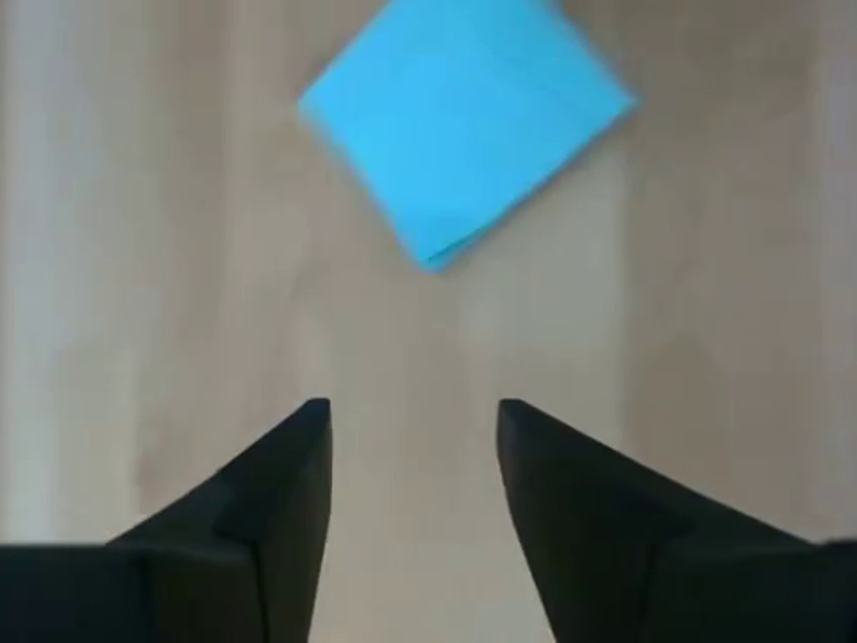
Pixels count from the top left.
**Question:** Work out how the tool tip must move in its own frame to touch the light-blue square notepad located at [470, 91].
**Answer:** 0.9 in to the right; 2.5 in up; 3.7 in forward

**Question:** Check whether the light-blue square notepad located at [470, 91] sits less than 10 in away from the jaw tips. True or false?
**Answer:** True

